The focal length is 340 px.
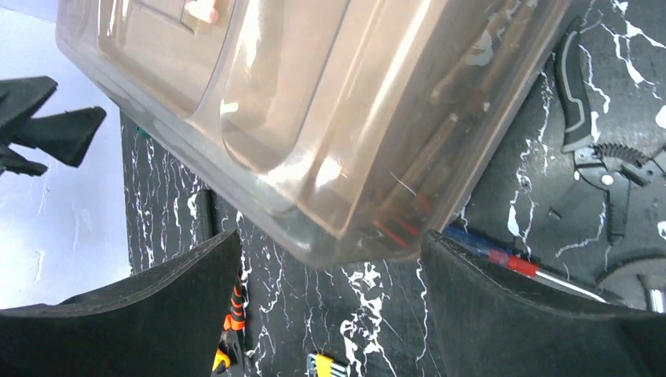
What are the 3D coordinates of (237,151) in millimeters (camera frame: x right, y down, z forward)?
(-54, -22, 190)

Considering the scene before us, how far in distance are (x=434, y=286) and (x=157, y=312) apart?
3.62 inches

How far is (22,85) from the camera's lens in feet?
1.003

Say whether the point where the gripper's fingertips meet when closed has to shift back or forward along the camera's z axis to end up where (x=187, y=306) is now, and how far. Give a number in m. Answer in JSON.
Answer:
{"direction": "back", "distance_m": 0.055}

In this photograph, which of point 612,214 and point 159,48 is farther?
point 612,214

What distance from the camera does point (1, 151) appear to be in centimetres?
30.1

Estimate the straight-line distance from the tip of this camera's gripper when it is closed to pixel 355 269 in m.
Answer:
0.262

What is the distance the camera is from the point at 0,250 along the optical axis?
603 mm

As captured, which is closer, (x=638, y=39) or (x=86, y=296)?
(x=86, y=296)

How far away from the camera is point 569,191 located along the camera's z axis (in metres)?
0.274

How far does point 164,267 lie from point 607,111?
31.6 centimetres

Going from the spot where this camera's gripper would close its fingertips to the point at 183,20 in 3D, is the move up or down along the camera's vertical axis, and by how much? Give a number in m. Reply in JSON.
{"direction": "up", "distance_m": 0.128}

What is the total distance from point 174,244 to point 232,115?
514 millimetres

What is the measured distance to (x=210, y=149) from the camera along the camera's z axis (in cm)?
20.1

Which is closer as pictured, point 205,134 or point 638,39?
point 205,134

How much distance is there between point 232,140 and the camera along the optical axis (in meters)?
0.193

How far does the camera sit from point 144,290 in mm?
81

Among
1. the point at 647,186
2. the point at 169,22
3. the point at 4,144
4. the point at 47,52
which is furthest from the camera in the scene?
the point at 47,52

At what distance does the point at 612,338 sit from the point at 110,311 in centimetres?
8.2

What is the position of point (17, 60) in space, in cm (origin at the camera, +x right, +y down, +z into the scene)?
(-58.0, -24.1, 61.9)

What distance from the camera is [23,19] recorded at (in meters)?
0.625

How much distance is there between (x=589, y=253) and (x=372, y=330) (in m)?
0.227

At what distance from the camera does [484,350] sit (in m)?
0.085

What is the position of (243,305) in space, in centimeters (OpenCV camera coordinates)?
(-13.7, 17.3, 51.8)

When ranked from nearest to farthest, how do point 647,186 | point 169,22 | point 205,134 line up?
point 205,134 < point 169,22 < point 647,186

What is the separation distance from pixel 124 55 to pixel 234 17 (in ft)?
0.426

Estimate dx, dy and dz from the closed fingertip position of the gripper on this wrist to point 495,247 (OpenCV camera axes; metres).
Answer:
(0.154, 0.033, 0.156)
